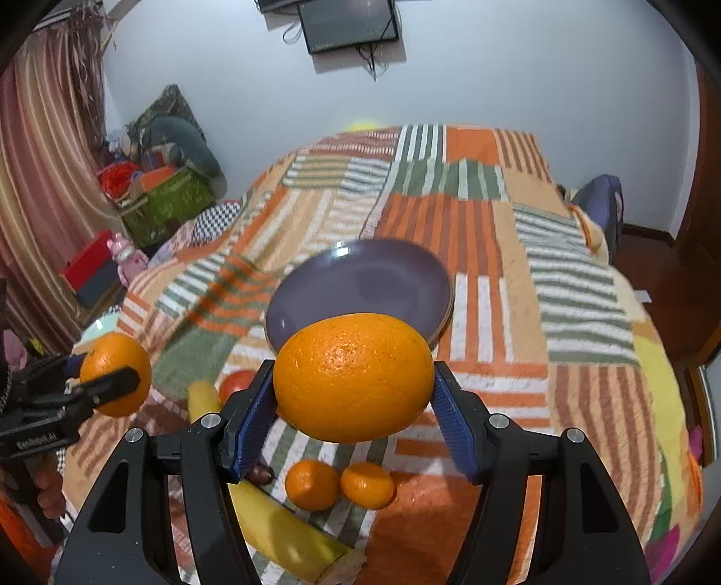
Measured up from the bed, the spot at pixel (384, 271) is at 0.0cm.
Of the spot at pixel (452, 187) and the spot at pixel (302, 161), the spot at pixel (452, 187) is lower.
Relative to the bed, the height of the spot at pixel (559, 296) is 0.0cm.
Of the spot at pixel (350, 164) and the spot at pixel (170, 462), the spot at pixel (350, 164) is lower.
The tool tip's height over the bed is 7.9cm.
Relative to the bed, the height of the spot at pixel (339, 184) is 3.0cm.
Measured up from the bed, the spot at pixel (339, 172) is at 4.3cm.
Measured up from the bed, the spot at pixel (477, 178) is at 2.3cm.
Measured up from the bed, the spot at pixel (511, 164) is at 3.4cm.
